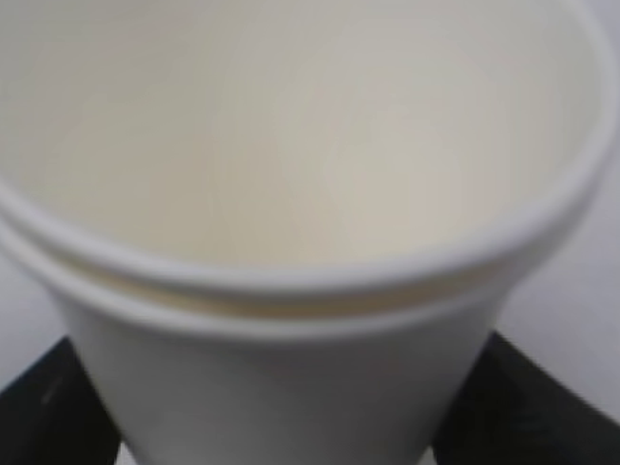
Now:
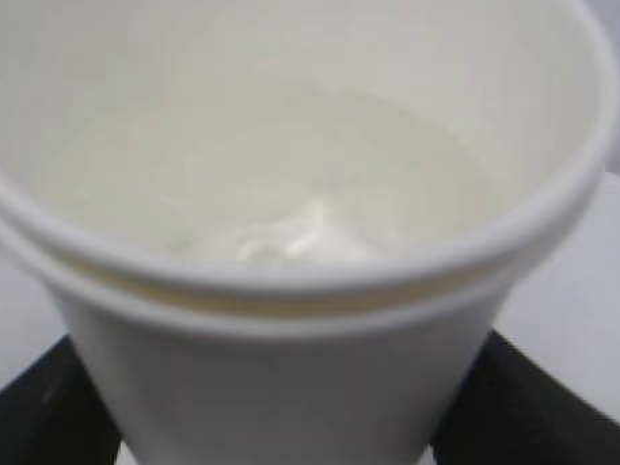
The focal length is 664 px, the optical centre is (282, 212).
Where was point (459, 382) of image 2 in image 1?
on the gripper
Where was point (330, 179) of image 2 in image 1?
out of view
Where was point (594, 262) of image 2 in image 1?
out of view
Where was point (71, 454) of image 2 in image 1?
on the gripper
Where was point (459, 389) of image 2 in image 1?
on the gripper
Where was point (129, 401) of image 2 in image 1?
on the gripper
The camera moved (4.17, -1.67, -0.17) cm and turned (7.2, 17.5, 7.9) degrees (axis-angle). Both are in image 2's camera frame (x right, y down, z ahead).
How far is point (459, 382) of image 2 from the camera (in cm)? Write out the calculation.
In image 1: it moves with the camera, so can't triangulate
Depth ≈ 10.3 cm
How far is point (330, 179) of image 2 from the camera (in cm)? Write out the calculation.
In image 1: out of view, so can't triangulate
Depth ≈ 12.8 cm
